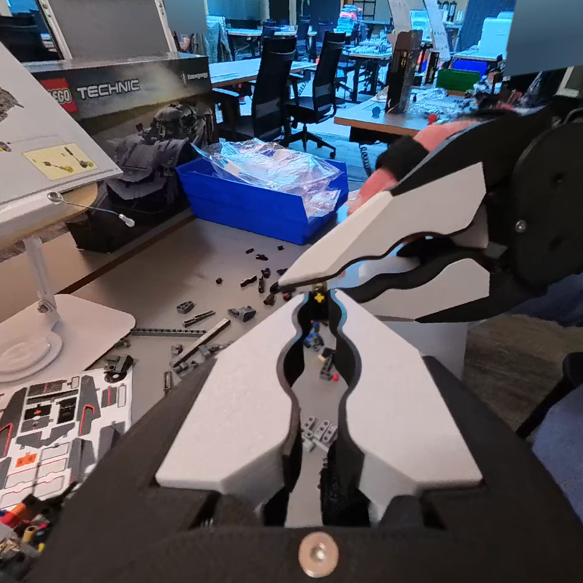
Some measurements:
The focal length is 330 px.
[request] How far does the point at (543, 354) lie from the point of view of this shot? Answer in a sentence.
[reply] The z-distance from the camera to the point at (543, 354) is 1.37m.
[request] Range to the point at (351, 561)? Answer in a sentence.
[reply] The distance between the camera and the point at (351, 561) comes out to 0.04m.
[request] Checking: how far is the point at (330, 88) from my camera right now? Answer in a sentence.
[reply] In camera coordinates, the point at (330, 88) has a depth of 3.37m.
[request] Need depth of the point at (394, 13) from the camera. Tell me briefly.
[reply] The point at (394, 13) sits 1.84m from the camera.
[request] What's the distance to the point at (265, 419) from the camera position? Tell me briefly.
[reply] The point at (265, 419) lies at roughly 0.07m from the camera.
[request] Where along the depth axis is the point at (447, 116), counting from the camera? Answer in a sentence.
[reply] From the look of it, the point at (447, 116) is 1.68m from the camera.
